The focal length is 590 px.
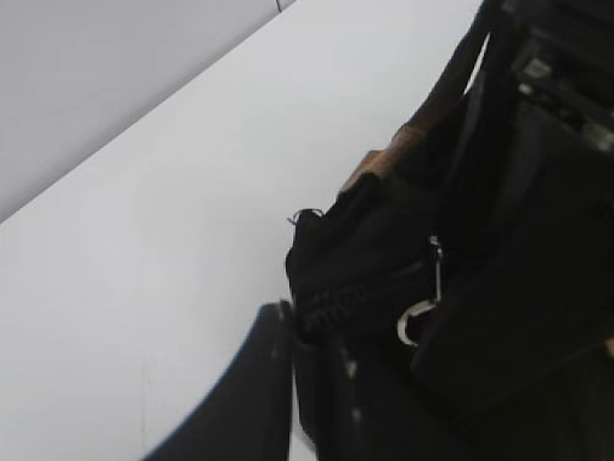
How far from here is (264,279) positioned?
1.316 ft

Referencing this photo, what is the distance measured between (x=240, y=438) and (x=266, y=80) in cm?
47.7

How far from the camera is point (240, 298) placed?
1.295 feet

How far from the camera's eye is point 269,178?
0.455 meters

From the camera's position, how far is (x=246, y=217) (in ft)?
1.434

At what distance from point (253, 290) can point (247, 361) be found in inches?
11.98

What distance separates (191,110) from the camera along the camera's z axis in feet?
1.706

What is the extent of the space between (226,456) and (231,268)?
34.3 cm

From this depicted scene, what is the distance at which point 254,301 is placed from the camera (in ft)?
1.285

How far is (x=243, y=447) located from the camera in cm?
7.3

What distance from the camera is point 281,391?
0.287 feet

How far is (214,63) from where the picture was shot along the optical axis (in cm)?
55.1

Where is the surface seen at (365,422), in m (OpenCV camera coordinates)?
(0.008, 0.025, 0.079)

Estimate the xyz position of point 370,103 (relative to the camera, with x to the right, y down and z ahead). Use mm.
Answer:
(51, -103, 480)

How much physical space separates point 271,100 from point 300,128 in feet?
0.155

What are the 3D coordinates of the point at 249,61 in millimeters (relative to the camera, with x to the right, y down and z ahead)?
(-53, -157, 545)
